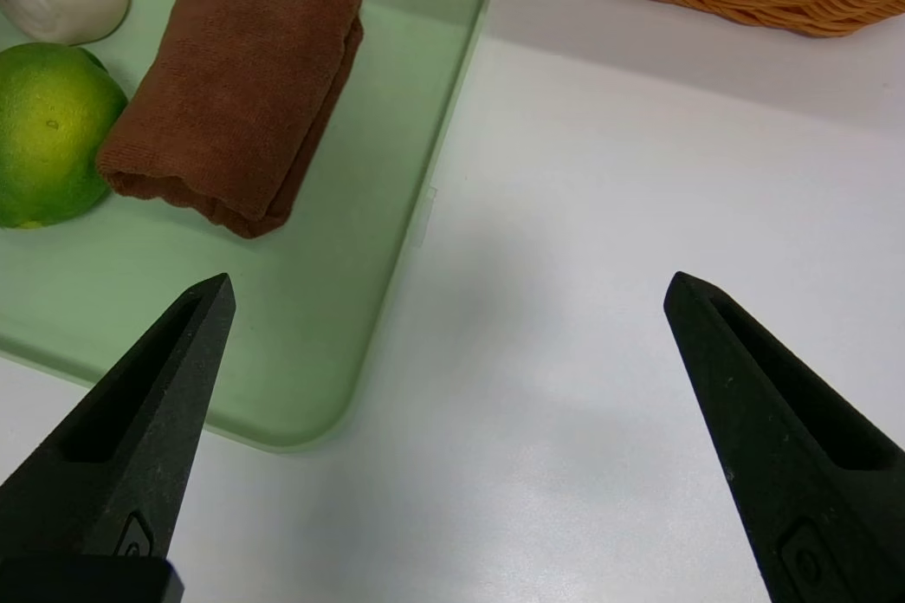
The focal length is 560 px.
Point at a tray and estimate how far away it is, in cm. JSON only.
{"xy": [46, 295], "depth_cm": 27.6}
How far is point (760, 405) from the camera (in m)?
0.084
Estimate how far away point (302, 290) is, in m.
0.269
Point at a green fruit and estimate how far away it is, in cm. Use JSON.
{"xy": [42, 102], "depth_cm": 22.6}
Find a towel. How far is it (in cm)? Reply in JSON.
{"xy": [208, 148], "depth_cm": 22.2}
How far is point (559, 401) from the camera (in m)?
0.255
